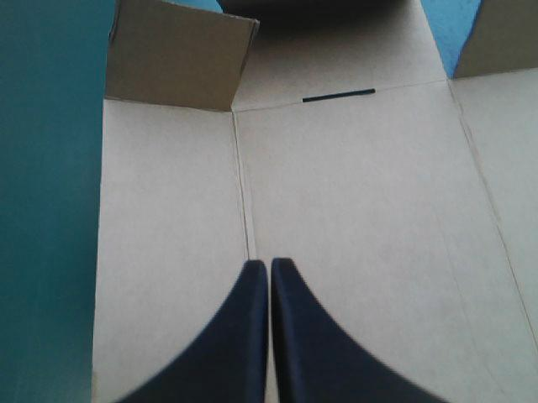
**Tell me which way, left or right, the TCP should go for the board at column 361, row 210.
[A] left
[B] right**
[B] right

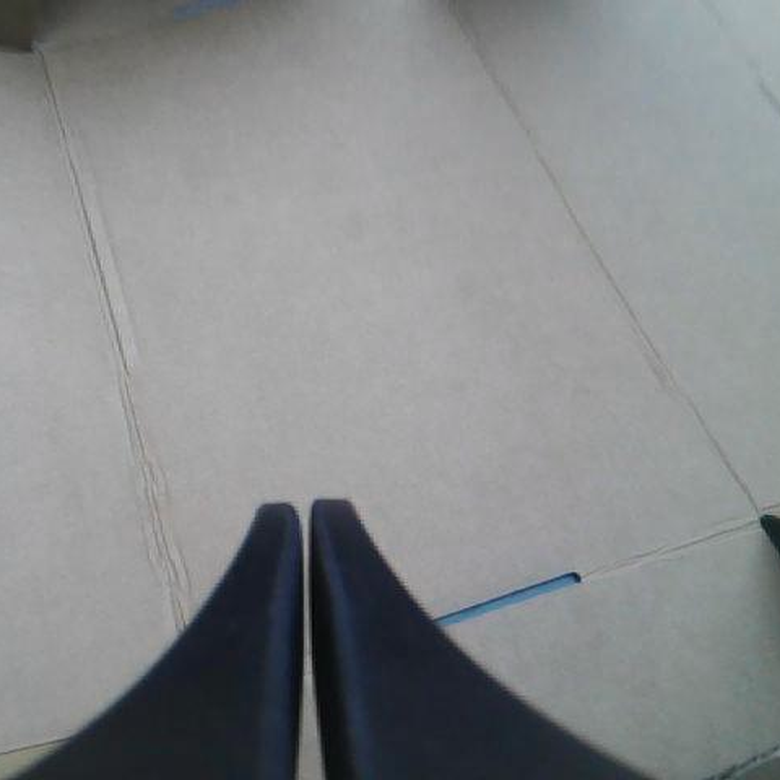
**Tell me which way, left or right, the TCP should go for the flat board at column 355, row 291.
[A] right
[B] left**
[A] right

